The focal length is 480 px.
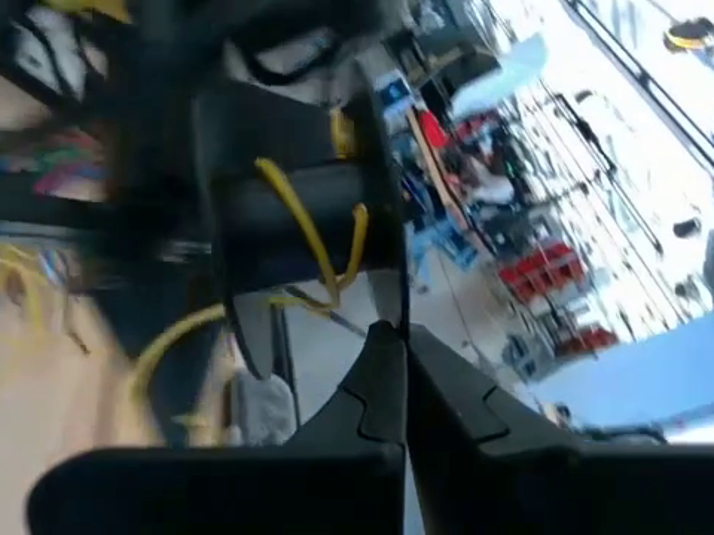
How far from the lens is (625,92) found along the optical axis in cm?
376.3

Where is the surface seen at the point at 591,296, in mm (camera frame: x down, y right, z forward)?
(243, 1973, 4058)

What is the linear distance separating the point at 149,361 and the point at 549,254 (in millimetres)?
4250

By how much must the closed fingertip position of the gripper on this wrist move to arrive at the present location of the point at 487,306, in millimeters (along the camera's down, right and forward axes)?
(327, 1133, 4132)

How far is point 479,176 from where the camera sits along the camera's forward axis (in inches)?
134.93

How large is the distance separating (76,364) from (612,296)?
4.354 metres

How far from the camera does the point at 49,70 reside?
40.9cm

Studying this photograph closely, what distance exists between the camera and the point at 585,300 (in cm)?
407.0

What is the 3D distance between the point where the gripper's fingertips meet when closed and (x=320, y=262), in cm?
3.1

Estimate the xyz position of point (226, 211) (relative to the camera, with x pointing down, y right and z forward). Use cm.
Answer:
(-1.4, -3.2, 11.9)

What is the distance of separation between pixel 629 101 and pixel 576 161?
58.7 cm

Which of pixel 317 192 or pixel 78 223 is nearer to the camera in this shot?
pixel 317 192

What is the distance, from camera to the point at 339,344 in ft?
8.437

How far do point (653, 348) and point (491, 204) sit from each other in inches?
76.90

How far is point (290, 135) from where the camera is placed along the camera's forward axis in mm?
148

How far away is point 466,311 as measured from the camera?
4.261 metres

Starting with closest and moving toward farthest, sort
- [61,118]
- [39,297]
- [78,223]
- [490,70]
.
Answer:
[78,223] < [39,297] < [61,118] < [490,70]

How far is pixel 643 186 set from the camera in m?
3.811

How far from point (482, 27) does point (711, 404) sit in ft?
11.416

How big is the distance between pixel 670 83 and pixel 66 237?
4373 mm

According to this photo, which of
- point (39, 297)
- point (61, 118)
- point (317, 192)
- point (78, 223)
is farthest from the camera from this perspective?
point (61, 118)

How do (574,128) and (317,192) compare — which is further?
(574,128)

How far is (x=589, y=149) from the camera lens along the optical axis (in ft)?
12.654

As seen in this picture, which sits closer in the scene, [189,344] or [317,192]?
[317,192]

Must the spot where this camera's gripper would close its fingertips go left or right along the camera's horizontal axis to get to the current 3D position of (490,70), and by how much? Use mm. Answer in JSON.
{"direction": "right", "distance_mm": 1044}

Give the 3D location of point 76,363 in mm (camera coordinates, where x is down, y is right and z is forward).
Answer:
(69, -203, 344)

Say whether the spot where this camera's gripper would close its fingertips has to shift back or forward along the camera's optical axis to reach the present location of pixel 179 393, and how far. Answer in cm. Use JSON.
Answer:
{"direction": "forward", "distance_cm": 7.4}
